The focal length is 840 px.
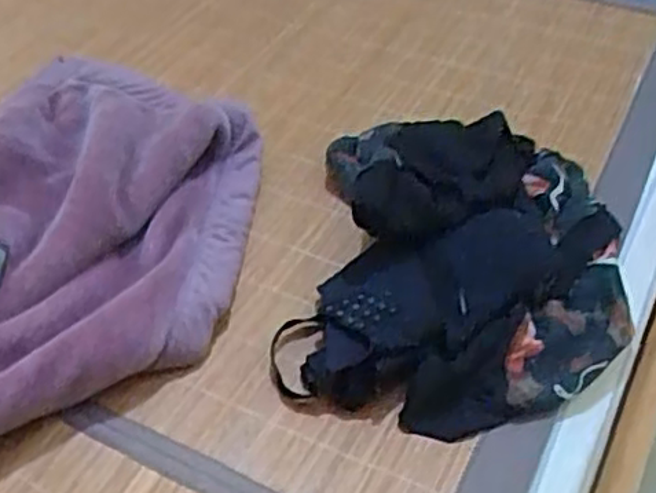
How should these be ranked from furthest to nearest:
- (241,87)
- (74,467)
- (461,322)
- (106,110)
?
(241,87)
(106,110)
(461,322)
(74,467)

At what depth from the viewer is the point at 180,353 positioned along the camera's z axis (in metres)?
0.671

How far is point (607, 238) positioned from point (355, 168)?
23.9 centimetres

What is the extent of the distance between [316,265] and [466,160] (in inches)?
6.57

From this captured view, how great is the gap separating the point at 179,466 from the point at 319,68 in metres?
0.583

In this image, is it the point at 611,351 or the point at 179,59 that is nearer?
the point at 611,351

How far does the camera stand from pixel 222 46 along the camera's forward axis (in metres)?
1.068

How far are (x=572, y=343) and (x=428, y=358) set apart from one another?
123 millimetres

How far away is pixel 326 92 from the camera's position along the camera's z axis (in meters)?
1.007

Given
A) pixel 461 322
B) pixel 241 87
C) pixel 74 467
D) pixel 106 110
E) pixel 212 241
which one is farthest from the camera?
pixel 241 87

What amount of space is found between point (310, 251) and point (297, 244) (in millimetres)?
17

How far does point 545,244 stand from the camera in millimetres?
748

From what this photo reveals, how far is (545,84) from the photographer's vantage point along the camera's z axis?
980 millimetres

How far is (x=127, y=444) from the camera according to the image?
617mm

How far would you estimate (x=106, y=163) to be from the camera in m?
0.794

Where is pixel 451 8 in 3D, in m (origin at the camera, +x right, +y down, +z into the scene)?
(0.163, -0.312, 1.117)

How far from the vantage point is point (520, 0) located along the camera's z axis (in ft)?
3.767

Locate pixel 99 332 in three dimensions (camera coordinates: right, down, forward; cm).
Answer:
(-17.2, 6.5, 62.9)

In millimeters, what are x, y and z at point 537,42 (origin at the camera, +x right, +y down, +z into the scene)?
(256, -251, 1045)

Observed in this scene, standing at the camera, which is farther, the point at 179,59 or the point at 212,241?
the point at 179,59

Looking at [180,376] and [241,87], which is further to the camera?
[241,87]

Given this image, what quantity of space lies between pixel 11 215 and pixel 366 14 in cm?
57.0

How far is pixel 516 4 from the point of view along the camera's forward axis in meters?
1.139
